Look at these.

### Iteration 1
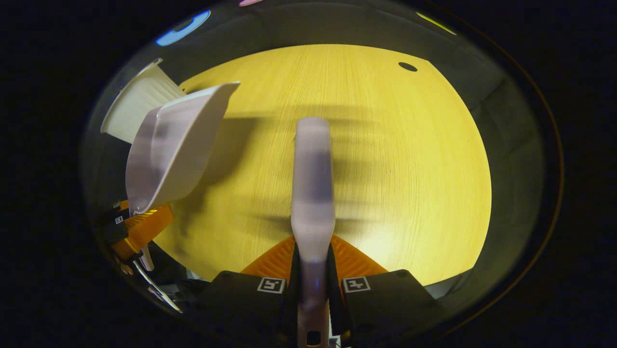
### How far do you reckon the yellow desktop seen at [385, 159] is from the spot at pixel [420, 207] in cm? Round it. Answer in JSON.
{"estimate_cm": 8}


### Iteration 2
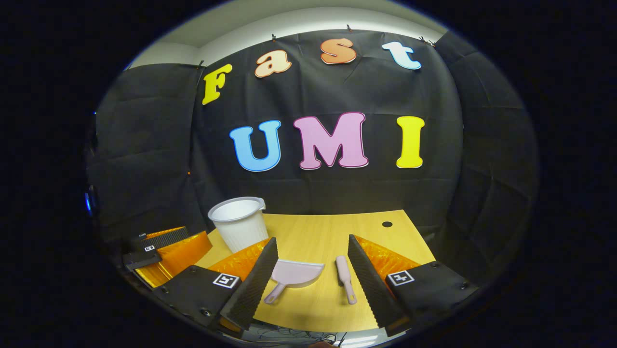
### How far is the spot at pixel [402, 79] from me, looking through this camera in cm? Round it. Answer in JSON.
{"estimate_cm": 39}

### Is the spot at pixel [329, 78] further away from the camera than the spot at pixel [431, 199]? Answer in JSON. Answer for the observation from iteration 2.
{"estimate": false}

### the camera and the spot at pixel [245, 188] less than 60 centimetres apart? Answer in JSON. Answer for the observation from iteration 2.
{"estimate": false}

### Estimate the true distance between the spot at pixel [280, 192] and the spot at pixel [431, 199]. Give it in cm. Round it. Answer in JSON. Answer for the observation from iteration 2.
{"estimate_cm": 71}

